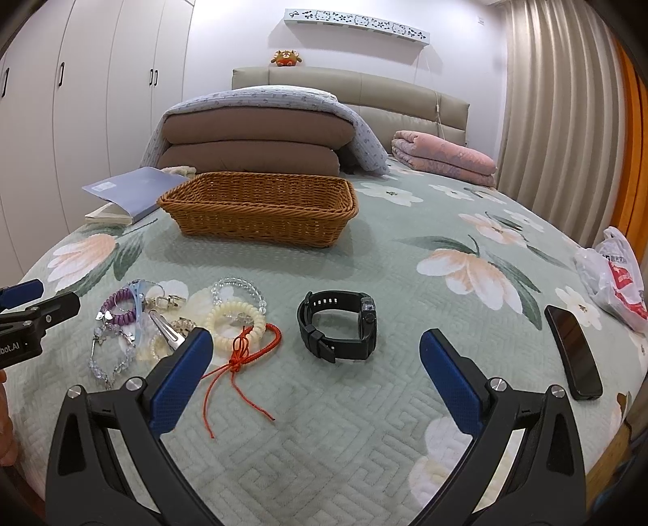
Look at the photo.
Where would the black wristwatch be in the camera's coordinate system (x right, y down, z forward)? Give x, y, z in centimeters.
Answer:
[0.7, 6.5, 17.7]
